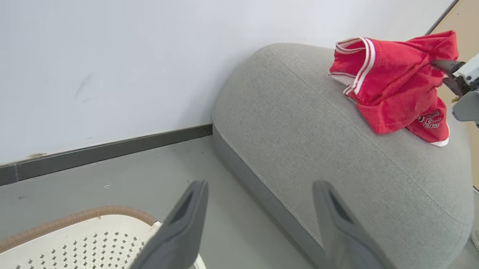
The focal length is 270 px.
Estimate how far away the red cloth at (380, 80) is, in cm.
42.4
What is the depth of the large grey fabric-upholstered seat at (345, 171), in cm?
50.6
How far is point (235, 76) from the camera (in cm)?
55.8
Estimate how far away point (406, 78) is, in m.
0.410
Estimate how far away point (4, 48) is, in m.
0.279
